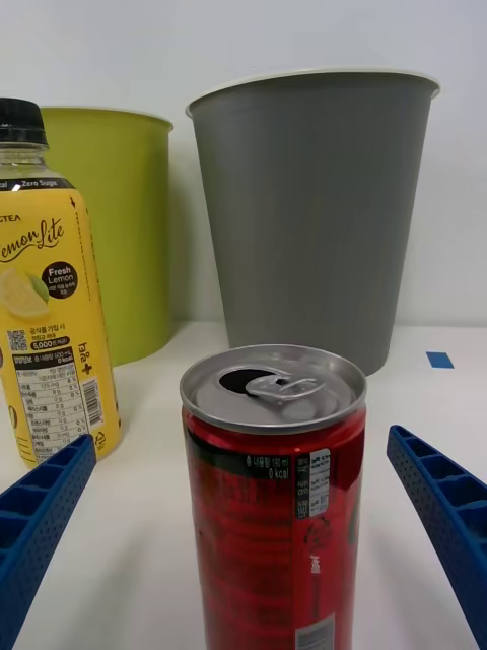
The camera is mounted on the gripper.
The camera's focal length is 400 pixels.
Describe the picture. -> An opened red drink can stands between two blue gripper fingers on a white surface, with a yellow-labelled lemon drink bottle, a yellow-green bin and a gray bin behind it.
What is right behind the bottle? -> A yellow-green bin
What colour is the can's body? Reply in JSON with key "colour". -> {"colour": "red"}
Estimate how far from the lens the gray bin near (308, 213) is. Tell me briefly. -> Somewhere near 11.3 inches.
